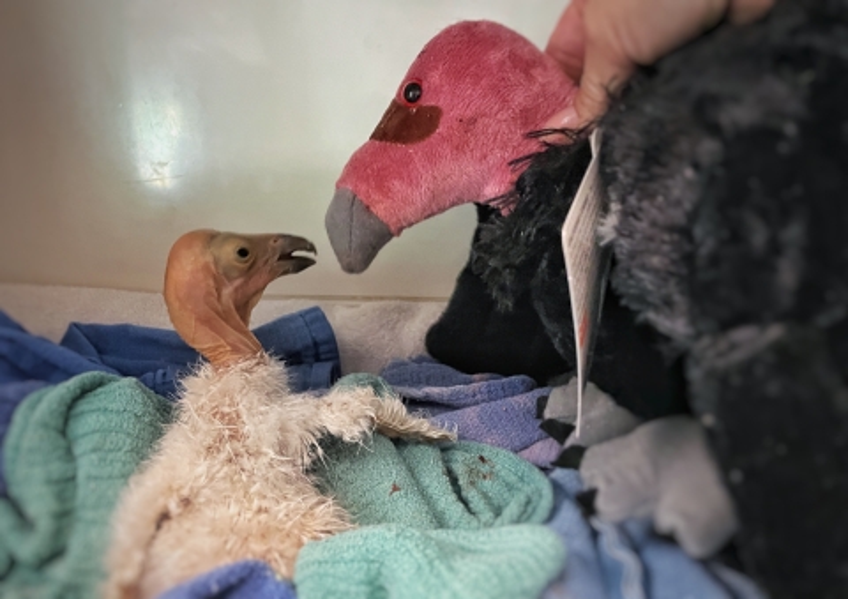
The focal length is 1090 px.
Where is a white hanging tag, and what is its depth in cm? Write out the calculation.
Pixel: (587, 264)
Edge pixels: (576, 437), (598, 129)
Span in the image = sqrt((598 - 576)^2 + (437 - 129)^2) = 309 px
Physical span ≈ 13.0 cm
Depth = focal length * physical span / span in the image = 1090 * 13.0 / 309 = 45.9 cm
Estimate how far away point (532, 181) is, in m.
0.519
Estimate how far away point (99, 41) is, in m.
0.617
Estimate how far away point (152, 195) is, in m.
0.640
